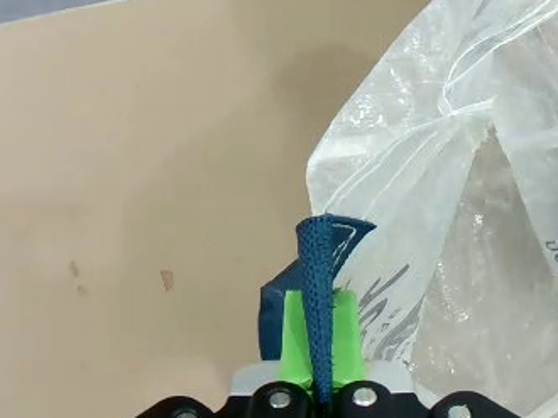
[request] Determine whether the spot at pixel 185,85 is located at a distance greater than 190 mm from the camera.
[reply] yes
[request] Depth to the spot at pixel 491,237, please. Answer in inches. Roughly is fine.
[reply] From the viewpoint of this photo, the spot at pixel 491,237 is 16 in away.
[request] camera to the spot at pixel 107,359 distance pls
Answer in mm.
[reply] Relative to the camera, the spot at pixel 107,359 sits at a depth of 369 mm.
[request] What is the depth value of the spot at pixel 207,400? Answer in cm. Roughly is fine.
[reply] The spot at pixel 207,400 lies at roughly 38 cm from the camera.
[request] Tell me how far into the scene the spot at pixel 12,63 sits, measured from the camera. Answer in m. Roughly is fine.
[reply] In camera coordinates, the spot at pixel 12,63 has a depth of 0.38 m.
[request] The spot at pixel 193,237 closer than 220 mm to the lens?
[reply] no
